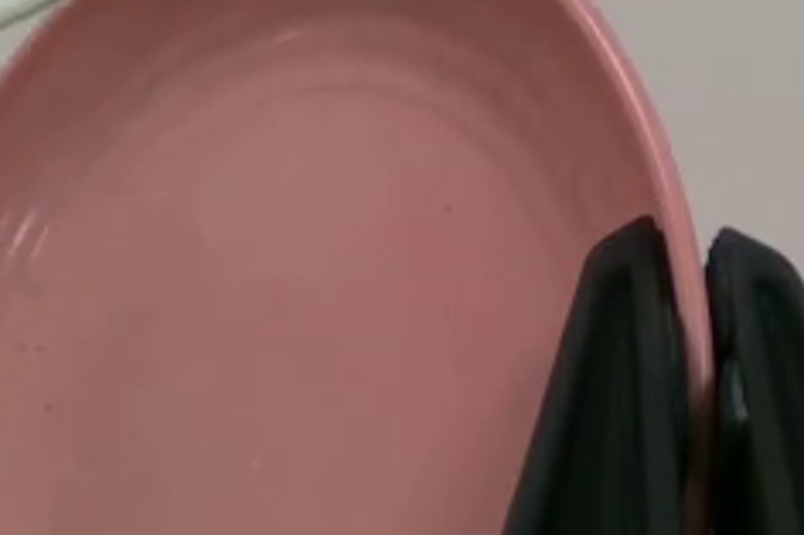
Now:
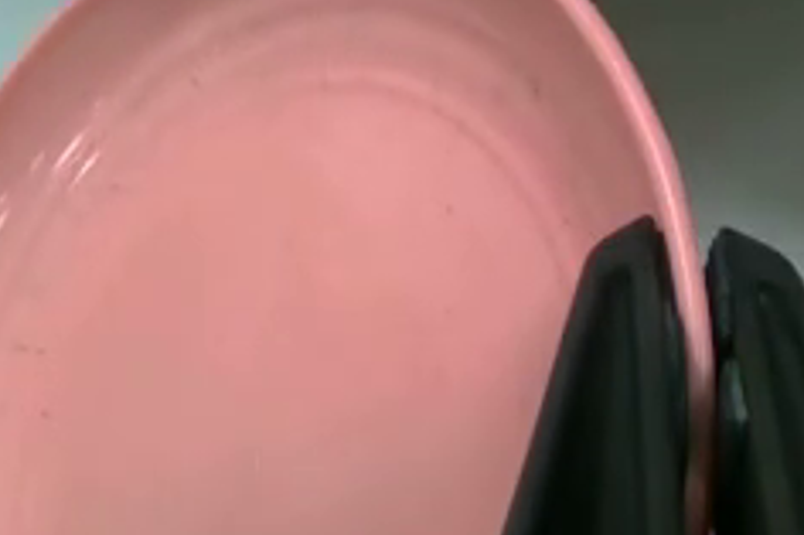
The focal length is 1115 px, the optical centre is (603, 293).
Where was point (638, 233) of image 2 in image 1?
on the gripper
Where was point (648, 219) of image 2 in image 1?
on the gripper
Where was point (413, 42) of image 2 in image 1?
moved
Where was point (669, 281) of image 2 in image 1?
on the gripper
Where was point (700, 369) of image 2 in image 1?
on the gripper
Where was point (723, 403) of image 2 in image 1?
on the gripper
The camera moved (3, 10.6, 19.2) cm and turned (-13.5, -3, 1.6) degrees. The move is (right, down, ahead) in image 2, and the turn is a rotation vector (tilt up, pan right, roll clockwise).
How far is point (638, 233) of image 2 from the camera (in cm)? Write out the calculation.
In image 1: it moves with the camera, so can't triangulate
Depth ~ 11.6 cm
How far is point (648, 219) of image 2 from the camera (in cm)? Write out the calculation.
In image 1: it moves with the camera, so can't triangulate
Depth ~ 11.8 cm
